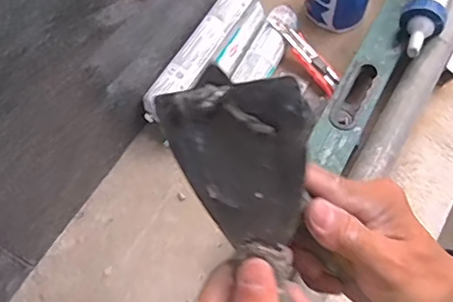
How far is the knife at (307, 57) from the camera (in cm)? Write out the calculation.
Edge pixels: (267, 17), (333, 94)
True span parallel to the image plane ~ 15.8 cm
Span in pixels = sqrt((333 - 267)**2 + (94 - 17)**2) = 101 px
Focal length ~ 520 px
Depth = focal length * true span / span in pixels = 520 * 15.8 / 101 = 81.3 cm
